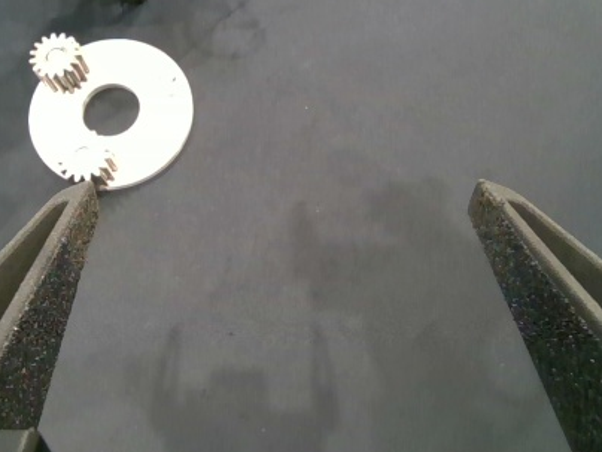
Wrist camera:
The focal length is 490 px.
width of the gear @ (58,63) (centimetres)	3.9
distance camera to the gear @ (58,63) (centimetres)	39.1
